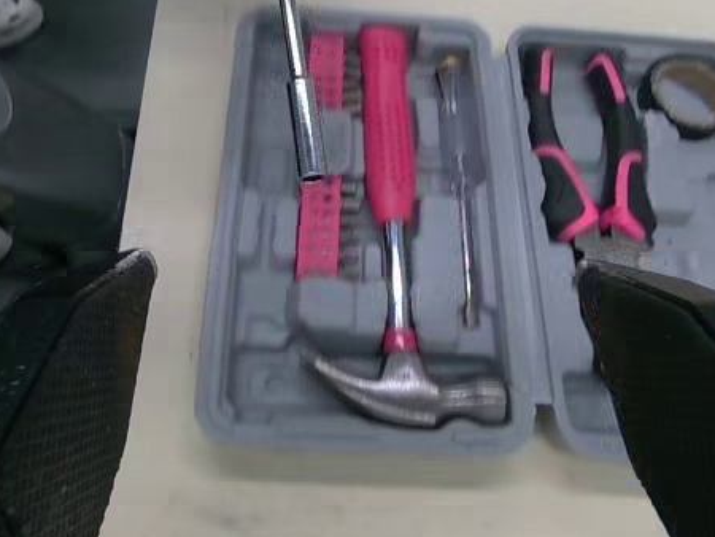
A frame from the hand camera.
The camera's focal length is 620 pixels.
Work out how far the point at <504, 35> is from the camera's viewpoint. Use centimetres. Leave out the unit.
32
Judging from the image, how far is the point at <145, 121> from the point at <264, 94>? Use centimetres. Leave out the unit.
6
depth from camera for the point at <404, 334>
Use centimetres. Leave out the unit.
24
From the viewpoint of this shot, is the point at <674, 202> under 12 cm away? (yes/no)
no
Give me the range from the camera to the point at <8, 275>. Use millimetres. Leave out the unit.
951
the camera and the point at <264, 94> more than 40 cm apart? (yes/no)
no
